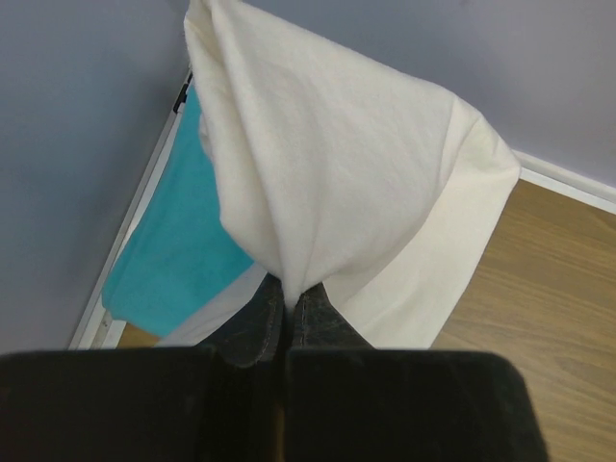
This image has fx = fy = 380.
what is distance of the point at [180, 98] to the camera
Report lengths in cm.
The depth is 34.1 centimetres.
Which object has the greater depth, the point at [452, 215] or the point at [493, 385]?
The point at [452, 215] is deeper.
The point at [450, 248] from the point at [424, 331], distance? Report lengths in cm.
Around 4.8 centimetres, point to point.
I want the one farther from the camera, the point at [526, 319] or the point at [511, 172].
The point at [526, 319], it's more distant.
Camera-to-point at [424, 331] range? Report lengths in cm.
The camera is 20.9 centimetres from the point at [424, 331].
